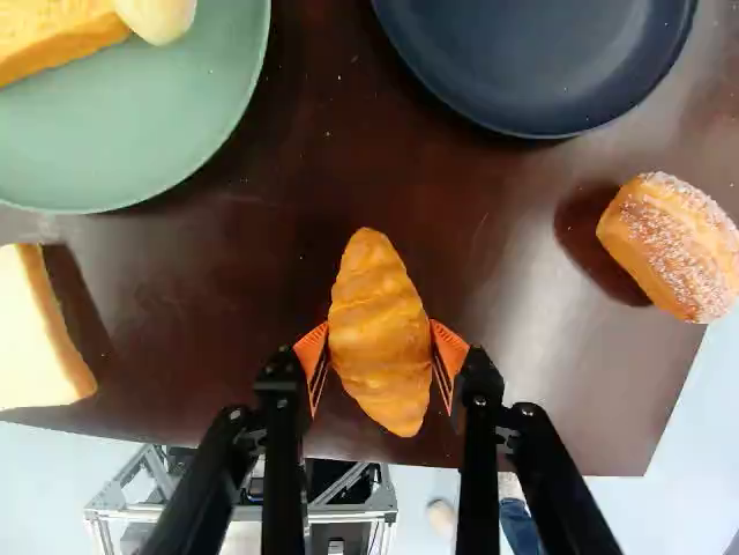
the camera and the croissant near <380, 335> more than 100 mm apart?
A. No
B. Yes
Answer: B.
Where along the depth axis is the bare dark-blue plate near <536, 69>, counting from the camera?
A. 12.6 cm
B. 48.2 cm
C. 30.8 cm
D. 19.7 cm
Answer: D.
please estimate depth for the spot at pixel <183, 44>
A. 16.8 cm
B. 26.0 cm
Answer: A.
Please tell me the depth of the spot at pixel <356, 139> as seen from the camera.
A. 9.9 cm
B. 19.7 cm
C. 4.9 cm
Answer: B.
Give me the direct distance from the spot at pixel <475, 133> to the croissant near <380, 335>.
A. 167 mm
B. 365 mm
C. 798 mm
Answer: A.
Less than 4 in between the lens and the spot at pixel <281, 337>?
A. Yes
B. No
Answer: B.
